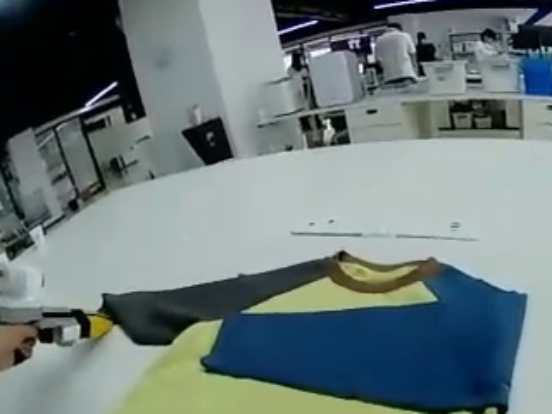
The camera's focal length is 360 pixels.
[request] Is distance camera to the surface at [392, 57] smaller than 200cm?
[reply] Nope
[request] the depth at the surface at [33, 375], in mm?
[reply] 431
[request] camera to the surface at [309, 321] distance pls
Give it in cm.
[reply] 36.0
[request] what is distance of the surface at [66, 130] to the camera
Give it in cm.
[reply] 523.0
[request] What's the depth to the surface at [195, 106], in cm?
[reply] 286.5
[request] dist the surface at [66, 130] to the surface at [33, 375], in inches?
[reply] 233.5
